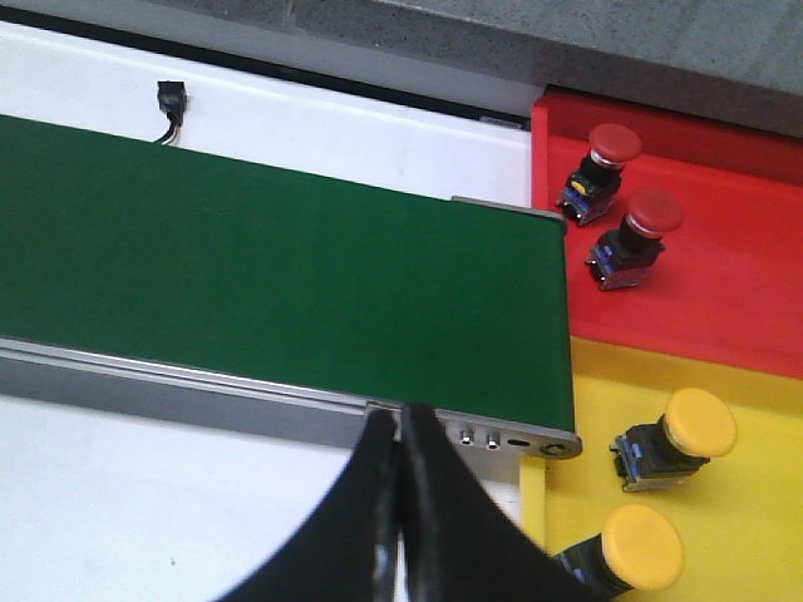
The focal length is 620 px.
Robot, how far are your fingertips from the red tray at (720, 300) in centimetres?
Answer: roughly 42.8 centimeters
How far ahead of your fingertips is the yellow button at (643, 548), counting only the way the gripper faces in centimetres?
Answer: roughly 12.1 centimeters
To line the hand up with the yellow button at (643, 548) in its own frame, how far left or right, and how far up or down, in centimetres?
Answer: right 10.5 centimeters; down 13.5 centimeters
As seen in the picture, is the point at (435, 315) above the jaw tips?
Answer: yes
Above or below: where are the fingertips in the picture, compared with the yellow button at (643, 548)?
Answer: above
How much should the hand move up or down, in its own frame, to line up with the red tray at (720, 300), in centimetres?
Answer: down 10.4 centimeters
